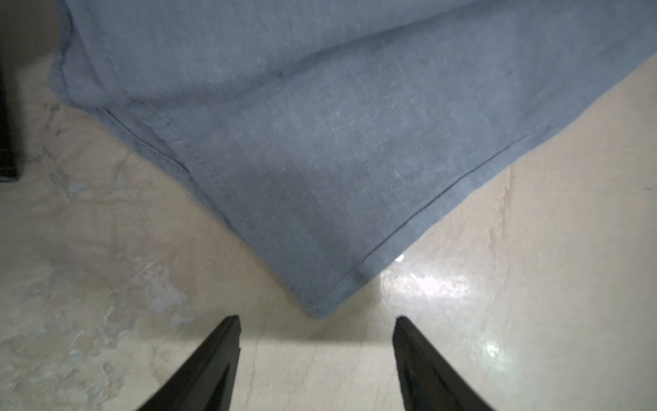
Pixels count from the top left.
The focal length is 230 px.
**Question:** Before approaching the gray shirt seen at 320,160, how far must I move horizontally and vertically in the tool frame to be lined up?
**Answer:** Shift 0.3cm to the right and 5.8cm up.

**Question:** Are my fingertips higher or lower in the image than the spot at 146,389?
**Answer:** In the image, the fingertips appear higher than the spot at 146,389.

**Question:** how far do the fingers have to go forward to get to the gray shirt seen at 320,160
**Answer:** Looks like 3.0cm.

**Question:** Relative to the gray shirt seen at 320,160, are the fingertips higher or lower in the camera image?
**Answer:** The fingertips are lower in the camera image.

